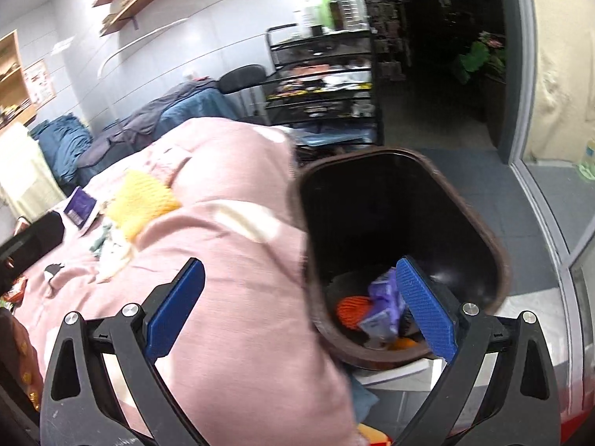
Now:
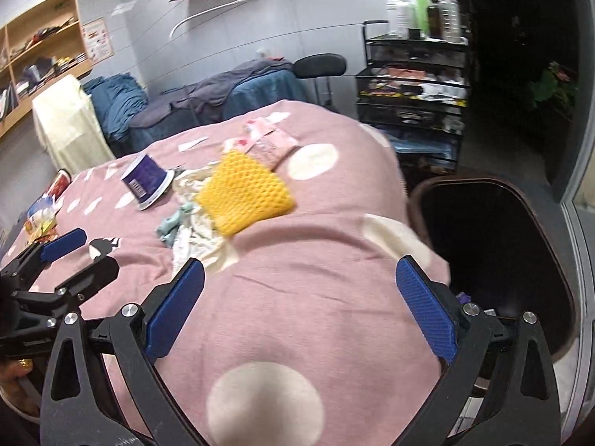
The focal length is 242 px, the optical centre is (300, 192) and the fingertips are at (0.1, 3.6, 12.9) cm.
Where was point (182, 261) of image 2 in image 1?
[105, 267]
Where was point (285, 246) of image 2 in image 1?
[162, 238]
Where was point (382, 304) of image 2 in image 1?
[223, 272]
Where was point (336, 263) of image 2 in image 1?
[190, 243]
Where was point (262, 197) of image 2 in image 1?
[153, 204]
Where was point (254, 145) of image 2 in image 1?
[156, 164]
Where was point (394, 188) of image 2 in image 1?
[274, 176]
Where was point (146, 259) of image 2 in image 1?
[82, 272]
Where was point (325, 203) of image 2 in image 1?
[196, 199]
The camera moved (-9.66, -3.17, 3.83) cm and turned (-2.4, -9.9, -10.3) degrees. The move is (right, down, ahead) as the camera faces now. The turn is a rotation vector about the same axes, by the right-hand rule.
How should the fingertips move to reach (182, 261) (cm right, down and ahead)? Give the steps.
Match in image 1: (105, 267)
Lens distortion: too large to triangulate
Depth by eye: about 24.0 cm
Right of the camera: about -13.2 cm
Down from the camera: about 7.7 cm
From the fingertips = (right, down, depth) - fingertips = (-13.2, 7.7, 24.0) - (0.1, 3.6, 12.9) = (-13.3, 4.1, 11.1) cm
Between the fingers? no
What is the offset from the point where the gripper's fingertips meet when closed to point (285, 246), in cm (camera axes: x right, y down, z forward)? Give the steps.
Match in image 1: (162, 238)
Lens distortion: too large to triangulate
Depth by eye: about 20.6 cm
Right of the camera = (x - centre x) * depth / focal length = (285 - 300) * 20.6 / 242 = -1.3 cm
Down from the camera = (y - centre y) * depth / focal length = (246 - 192) * 20.6 / 242 = 4.6 cm
From the fingertips = (right, down, depth) - fingertips = (-1.3, 4.6, 20.6) - (0.1, 3.6, 12.9) = (-1.4, 1.0, 7.7) cm
Between the fingers? no
